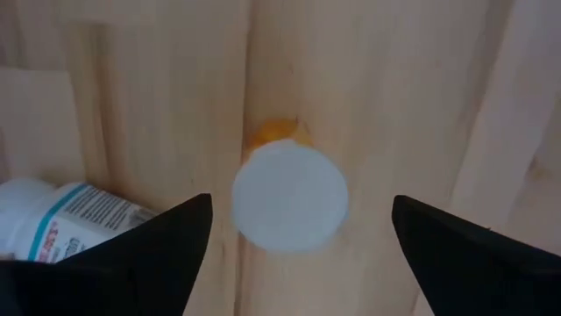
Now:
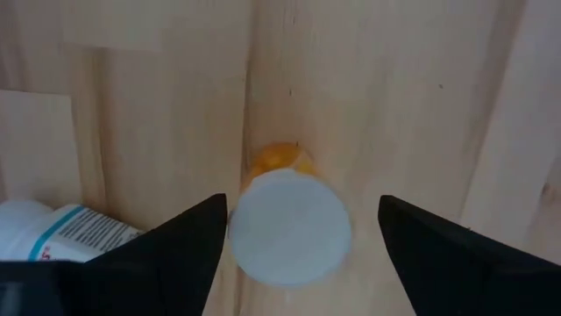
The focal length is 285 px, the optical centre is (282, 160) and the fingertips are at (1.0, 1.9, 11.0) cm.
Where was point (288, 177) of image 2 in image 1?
[287, 148]
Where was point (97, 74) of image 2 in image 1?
[96, 50]
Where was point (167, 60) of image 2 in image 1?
[167, 35]
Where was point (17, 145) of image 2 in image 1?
[18, 123]
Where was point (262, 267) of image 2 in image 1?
[261, 233]
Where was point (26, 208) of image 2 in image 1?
[29, 187]
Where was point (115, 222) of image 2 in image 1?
[118, 199]
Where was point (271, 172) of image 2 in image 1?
[270, 143]
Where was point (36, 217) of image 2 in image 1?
[39, 196]
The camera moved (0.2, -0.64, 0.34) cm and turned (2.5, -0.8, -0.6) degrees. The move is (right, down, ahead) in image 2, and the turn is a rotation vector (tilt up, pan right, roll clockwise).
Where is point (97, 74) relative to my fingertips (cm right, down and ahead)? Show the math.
In image 1: (96, 50)
Lens distortion: small
Without the rotation = (96, 50) rotated by (-2.5, 0.8, 0.6) degrees = (106, 63)
Shift in y = 63 - 74 = -11 px
Pixels from centre = 63 - 160 = -97 px
Depth = (focal length * move down - pixels from centre * move ahead) / shift = (285 * (-0.64) - (-97) * 0.34) / (-11) = (-182.4 - (-32.98)) / (-11) = -149.42 / (-11) = 13.6 cm
Right of the camera ~ -9.0 cm
Down from the camera ~ -4.2 cm
From the fingertips = (right, down, depth) - fingertips = (-9.0, -4.2, 13.6) - (1.0, 1.9, 11.0) = (-10.0, -6.1, 2.6) cm
If I closed now, would that point be between the fingertips? no
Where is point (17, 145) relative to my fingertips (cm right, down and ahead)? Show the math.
In image 1: (18, 123)
Lens distortion: small
Without the rotation = (18, 123) rotated by (-2.5, 0.8, 0.6) degrees = (27, 133)
Shift in y = 133 - 145 = -12 px
Pixels from centre = 133 - 160 = -27 px
Depth = (focal length * move down - pixels from centre * move ahead) / shift = (285 * (-0.64) - (-27) * 0.34) / (-12) = (-182.4 - (-9.18)) / (-12) = -173.22 / (-12) = 14.4 cm
Right of the camera ~ -13.6 cm
Down from the camera ~ -0.8 cm
From the fingertips = (right, down, depth) - fingertips = (-13.6, -0.8, 14.4) - (1.0, 1.9, 11.0) = (-14.6, -2.7, 3.4) cm
If I closed now, would that point be between the fingertips? no
